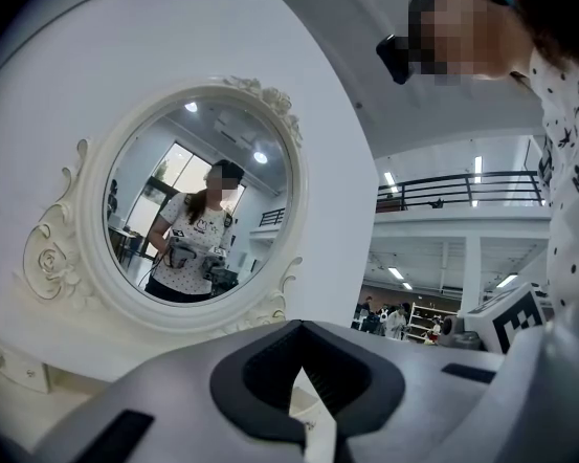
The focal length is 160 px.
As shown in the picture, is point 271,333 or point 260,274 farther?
point 260,274

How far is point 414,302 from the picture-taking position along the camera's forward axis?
492.6 centimetres

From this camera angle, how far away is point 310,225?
0.533 m

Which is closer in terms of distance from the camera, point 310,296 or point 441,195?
point 310,296

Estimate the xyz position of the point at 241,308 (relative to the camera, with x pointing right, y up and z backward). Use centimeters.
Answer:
(-11.8, -18.2, -34.7)

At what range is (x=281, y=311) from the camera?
427mm

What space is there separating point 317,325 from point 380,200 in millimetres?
3916

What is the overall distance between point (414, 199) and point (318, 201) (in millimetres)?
3497

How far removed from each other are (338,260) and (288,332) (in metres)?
0.619

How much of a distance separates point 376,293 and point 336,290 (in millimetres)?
6223

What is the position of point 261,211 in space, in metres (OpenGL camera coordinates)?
(-0.079, 0.058, -0.443)

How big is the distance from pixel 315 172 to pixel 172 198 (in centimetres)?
45.4

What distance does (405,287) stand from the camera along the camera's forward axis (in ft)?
16.304

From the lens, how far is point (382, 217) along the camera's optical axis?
109.03 inches

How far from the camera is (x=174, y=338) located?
255mm

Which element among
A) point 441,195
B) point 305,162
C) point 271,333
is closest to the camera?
point 271,333

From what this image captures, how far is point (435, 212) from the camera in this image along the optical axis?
6.643ft

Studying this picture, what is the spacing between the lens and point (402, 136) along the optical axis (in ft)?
11.051

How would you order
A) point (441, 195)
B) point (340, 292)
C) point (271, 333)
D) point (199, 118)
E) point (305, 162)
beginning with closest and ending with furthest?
point (271, 333)
point (199, 118)
point (305, 162)
point (340, 292)
point (441, 195)

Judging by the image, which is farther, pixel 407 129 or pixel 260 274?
pixel 407 129

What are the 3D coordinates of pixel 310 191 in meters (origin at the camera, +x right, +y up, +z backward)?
(0.070, 0.139, -0.533)

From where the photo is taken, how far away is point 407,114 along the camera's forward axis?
2837 millimetres

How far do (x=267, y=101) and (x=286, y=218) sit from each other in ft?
1.193
